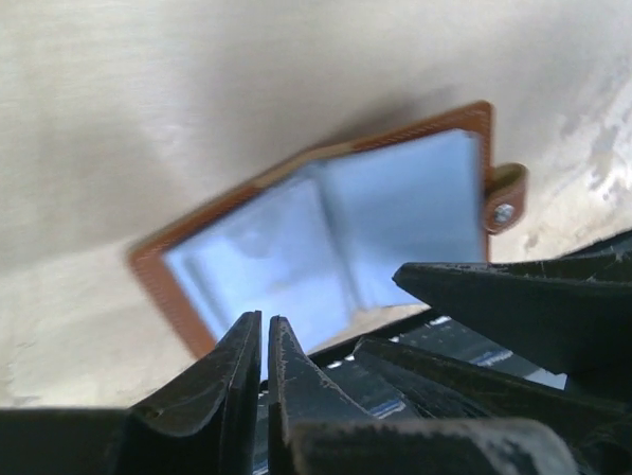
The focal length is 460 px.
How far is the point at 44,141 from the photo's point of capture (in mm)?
137

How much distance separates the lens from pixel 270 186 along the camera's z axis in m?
0.18

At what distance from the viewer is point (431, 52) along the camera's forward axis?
7.83 inches

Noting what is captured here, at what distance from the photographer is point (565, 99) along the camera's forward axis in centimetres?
26.1

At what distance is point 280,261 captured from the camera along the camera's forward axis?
0.20 meters

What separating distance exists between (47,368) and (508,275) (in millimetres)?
178

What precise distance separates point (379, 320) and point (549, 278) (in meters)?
0.13

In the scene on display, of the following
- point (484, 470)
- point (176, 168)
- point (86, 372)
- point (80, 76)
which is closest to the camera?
point (484, 470)

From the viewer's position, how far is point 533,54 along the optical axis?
0.23m

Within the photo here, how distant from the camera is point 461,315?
0.593ft

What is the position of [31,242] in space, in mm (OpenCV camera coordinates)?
(-97, 2, 149)

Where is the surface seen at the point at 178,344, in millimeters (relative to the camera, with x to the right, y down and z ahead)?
(-63, 49, 203)

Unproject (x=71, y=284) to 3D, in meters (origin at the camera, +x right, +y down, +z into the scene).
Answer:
(-0.091, 0.018, 0.163)

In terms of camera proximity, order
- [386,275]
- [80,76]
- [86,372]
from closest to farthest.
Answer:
[80,76], [86,372], [386,275]

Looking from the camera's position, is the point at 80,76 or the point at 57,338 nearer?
the point at 80,76

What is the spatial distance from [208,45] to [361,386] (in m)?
0.22

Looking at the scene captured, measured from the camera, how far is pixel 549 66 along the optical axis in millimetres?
242

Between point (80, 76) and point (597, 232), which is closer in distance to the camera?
point (80, 76)

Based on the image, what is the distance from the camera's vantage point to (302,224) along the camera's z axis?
0.628 ft

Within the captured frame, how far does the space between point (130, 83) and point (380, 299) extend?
15.2cm

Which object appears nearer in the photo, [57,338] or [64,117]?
[64,117]

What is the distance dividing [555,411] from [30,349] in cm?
17.8

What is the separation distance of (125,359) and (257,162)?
103 mm
